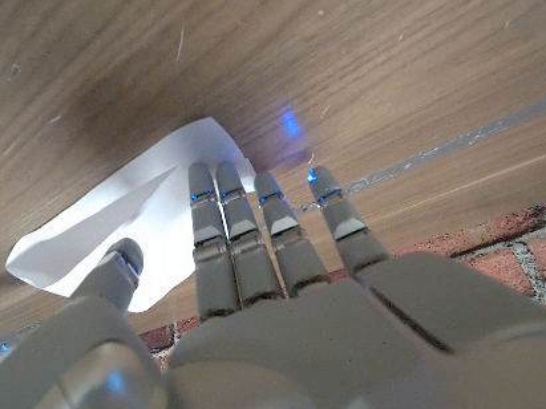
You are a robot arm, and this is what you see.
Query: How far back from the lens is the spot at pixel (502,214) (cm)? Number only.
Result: 33.4
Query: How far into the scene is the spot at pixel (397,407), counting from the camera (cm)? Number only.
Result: 5.3
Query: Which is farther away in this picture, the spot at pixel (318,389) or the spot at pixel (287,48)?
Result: spot at pixel (287,48)
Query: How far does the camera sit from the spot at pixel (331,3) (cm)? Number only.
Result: 10.6
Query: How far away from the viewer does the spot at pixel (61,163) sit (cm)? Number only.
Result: 11.4
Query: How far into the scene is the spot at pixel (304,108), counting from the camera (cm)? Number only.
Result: 13.9
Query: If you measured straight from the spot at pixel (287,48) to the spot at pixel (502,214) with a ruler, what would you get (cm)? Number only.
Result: 30.7
